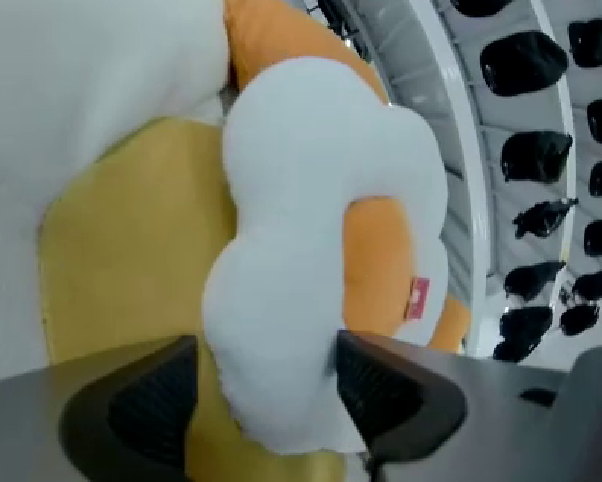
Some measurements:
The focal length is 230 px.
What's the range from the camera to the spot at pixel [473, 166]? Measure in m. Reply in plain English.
From the lens, the spot at pixel [473, 166] is about 0.554 meters away.
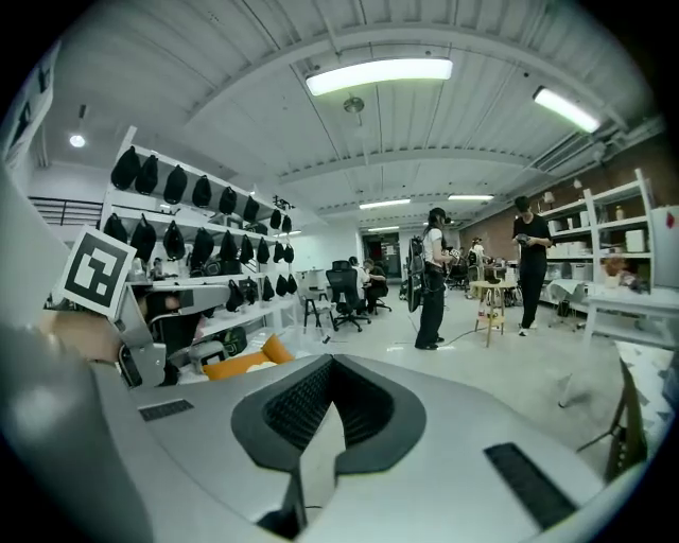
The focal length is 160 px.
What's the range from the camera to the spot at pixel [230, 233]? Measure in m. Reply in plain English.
From the lens, the spot at pixel [230, 233] is about 1.193 meters away.
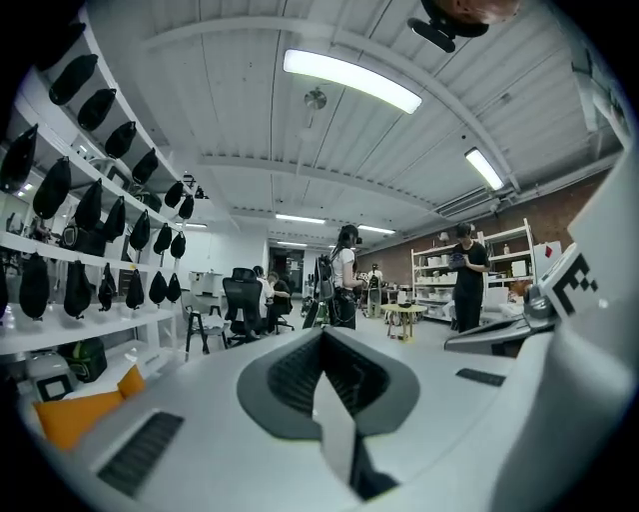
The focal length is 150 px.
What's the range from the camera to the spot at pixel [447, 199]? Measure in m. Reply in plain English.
From the lens, the spot at pixel [447, 199] is about 2.715 meters away.
